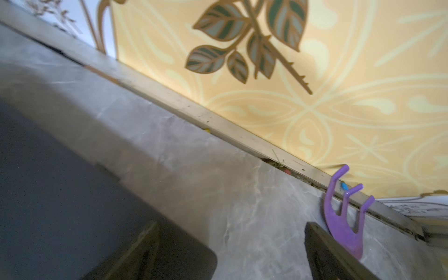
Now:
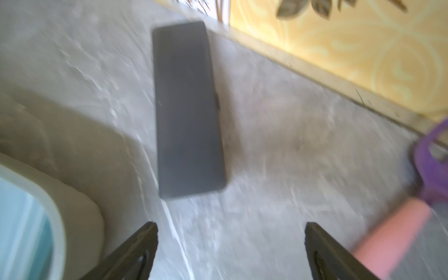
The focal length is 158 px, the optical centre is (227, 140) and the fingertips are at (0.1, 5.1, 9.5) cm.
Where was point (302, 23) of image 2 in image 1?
[218, 81]
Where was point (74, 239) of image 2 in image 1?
out of view
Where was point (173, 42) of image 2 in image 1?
out of view
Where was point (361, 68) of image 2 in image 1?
[275, 131]
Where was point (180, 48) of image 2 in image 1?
out of view
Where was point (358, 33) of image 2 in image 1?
[273, 102]
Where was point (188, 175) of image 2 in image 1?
out of view
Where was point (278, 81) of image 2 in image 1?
[195, 148]
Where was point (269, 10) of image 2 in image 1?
[176, 59]
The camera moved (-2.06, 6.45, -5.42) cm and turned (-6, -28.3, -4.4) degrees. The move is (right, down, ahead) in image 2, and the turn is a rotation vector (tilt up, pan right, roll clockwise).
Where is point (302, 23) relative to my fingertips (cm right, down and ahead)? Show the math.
In image 1: (218, 81)
Lens distortion: small, but non-square pixels can throw off triangulation
Depth by eye ≈ 19.4 cm
Right of the camera ≈ 9.2 cm
Down from the camera ≈ -13.4 cm
Offset = (right, down, depth) - fingertips = (9.2, -13.4, 19.4) - (0.1, 5.1, 9.5) = (9.1, -18.5, 9.9) cm
Would closing now pinch that exact spot? no
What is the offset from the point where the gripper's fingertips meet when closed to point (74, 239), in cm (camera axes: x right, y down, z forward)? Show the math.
In image 1: out of view, so can't triangulate
Depth by eye ≈ 13.3 cm
Right of the camera ≈ -13.0 cm
Down from the camera ≈ 7.8 cm
Offset = (right, down, depth) - fingertips = (-13.0, 7.8, 13.3) - (0.1, 5.1, 9.5) = (-13.1, 2.7, 3.8) cm
Would closing now pinch that exact spot? no
